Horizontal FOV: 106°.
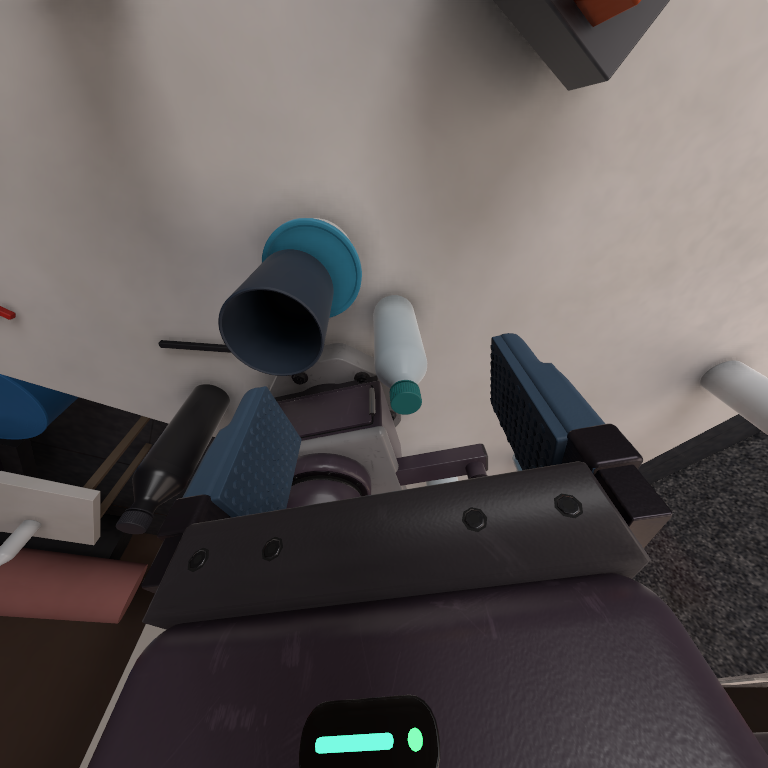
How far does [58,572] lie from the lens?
147.6cm

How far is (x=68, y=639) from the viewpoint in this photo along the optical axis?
1.84 m

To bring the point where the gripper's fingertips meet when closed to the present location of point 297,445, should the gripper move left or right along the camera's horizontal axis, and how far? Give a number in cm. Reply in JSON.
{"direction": "left", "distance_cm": 4.2}

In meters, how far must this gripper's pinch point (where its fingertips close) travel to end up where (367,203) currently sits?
0.31

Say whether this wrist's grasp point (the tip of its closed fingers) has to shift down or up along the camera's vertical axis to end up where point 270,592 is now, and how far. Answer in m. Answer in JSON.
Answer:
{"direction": "down", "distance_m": 0.036}

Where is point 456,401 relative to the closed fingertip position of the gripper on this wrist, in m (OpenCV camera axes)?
(0.143, 0.030, 0.438)

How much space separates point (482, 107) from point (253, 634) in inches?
16.98

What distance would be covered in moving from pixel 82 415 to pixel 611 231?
87.04 inches

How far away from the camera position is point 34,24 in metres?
0.25

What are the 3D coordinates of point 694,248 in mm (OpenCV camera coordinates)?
(428, -187, 399)

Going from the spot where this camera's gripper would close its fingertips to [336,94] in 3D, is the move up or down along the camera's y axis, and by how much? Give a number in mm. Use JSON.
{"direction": "up", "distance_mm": 294}

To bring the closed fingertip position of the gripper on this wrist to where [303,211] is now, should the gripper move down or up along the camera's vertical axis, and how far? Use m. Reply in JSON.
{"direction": "up", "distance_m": 0.215}

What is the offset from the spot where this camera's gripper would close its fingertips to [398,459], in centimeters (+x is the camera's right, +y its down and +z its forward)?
(2.1, 10.6, 29.3)

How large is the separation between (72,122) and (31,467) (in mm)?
2109

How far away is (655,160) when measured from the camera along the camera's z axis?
0.33 metres

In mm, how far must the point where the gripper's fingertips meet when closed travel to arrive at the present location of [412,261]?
317

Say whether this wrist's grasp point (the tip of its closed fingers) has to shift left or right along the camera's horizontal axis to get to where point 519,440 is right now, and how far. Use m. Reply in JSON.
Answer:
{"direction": "right", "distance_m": 0.049}

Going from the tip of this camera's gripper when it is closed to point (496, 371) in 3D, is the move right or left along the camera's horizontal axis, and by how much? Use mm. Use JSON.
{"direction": "right", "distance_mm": 45}

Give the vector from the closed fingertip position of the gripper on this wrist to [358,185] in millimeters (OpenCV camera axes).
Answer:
(-30, -236, 206)

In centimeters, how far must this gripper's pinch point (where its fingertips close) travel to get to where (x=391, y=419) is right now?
35.4
